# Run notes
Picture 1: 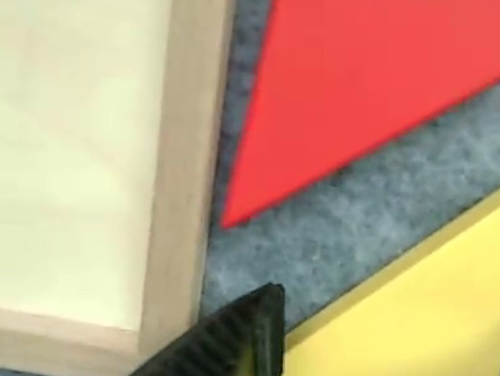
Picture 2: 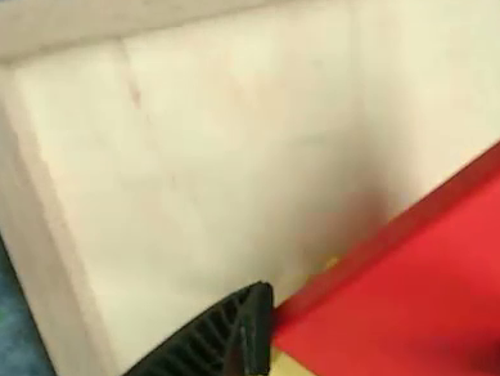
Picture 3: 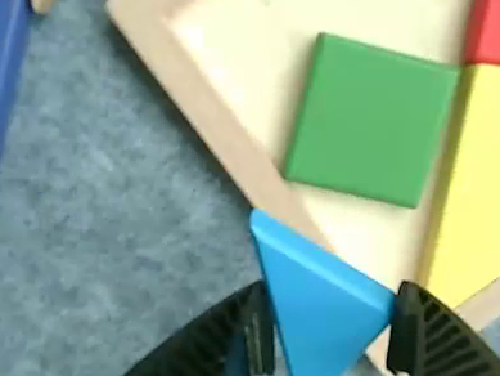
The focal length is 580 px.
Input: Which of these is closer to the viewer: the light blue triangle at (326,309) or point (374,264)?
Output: the light blue triangle at (326,309)
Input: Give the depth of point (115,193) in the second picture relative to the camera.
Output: 4.7 inches
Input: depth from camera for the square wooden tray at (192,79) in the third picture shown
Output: 5.5 inches
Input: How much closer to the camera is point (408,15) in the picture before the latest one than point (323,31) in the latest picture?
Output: 1.0 inches
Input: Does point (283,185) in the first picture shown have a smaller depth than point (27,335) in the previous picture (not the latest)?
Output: yep
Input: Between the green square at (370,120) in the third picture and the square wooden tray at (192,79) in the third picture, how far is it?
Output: 1.7 inches
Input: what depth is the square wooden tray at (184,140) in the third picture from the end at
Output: 4.4 inches
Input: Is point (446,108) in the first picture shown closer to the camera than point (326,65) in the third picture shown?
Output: yep
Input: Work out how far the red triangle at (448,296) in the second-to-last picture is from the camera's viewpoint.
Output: 3.8 inches
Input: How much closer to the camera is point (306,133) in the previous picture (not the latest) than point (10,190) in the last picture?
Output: 1.6 inches
